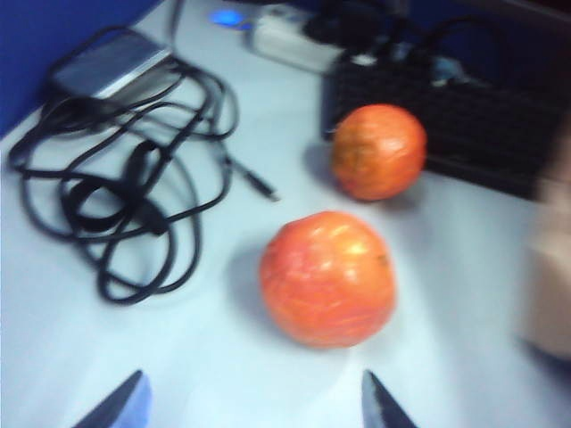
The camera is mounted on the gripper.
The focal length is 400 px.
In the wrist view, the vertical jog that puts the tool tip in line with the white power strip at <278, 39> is 30 mm up.
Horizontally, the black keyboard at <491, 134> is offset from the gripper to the right.
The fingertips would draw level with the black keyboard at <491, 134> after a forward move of 334 mm.
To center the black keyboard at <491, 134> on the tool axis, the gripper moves 205 mm right and 48 mm down.
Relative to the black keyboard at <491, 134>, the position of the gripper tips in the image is lower.
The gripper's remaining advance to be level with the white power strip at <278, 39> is 437 mm.
